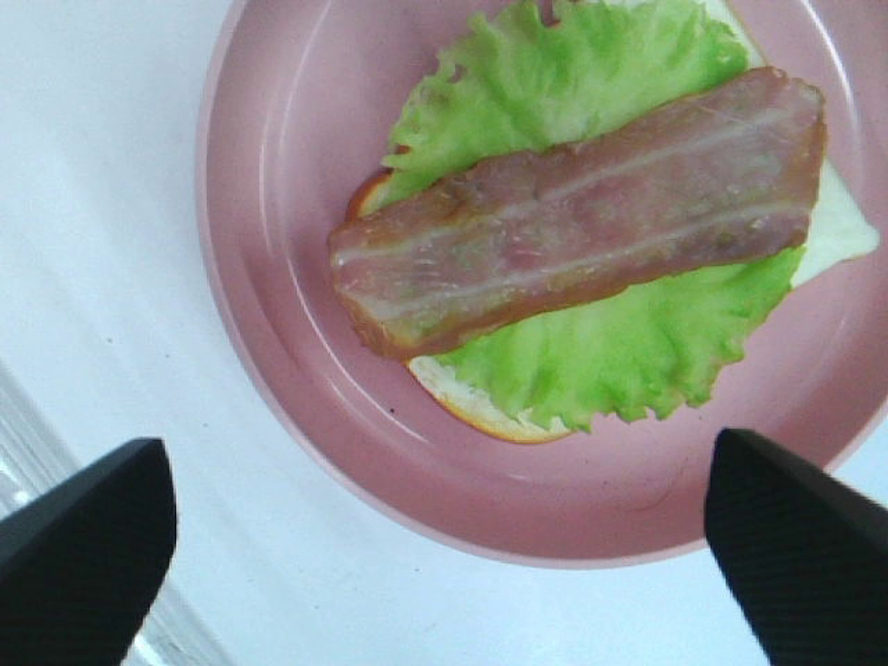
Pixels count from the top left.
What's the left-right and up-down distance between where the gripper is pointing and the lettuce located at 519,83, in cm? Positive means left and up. (-2, 6)
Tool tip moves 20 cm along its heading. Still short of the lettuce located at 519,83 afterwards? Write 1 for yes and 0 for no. 0
